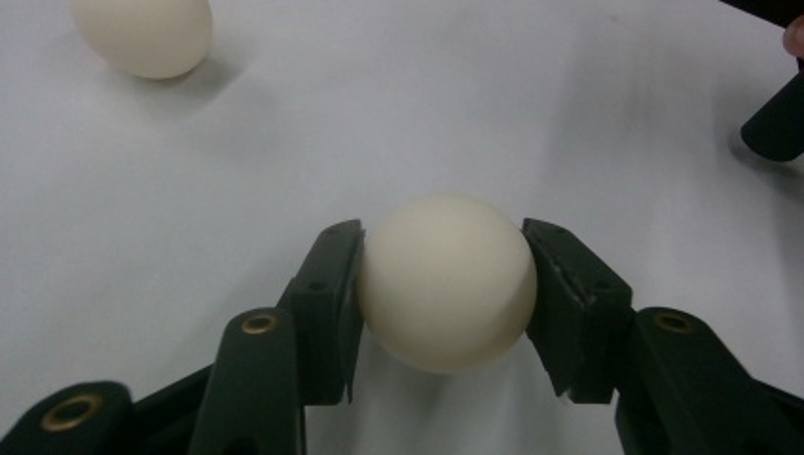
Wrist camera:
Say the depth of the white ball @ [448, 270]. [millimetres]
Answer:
around 70 millimetres
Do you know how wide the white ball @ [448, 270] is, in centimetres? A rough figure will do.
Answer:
around 3 centimetres
